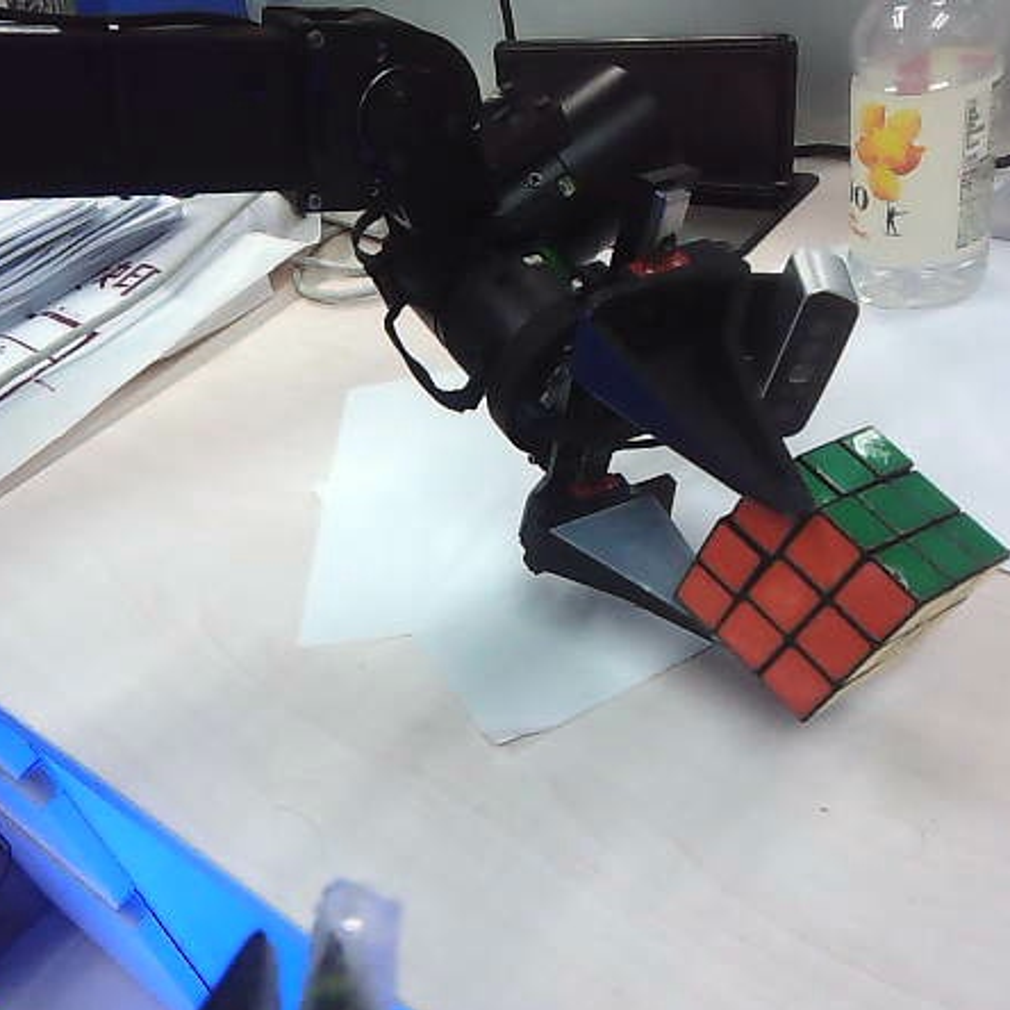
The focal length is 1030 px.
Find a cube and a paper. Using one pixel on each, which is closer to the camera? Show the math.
Cube: pixel (813, 597), depth ~ 30.8 cm
Paper: pixel (417, 551), depth ~ 48.1 cm
Comparison: 30.8 < 48.1
Answer: cube
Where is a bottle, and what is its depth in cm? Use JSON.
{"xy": [929, 55], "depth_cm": 46.3}
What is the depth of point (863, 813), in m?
0.33
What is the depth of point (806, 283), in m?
0.37
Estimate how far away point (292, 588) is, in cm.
48.4
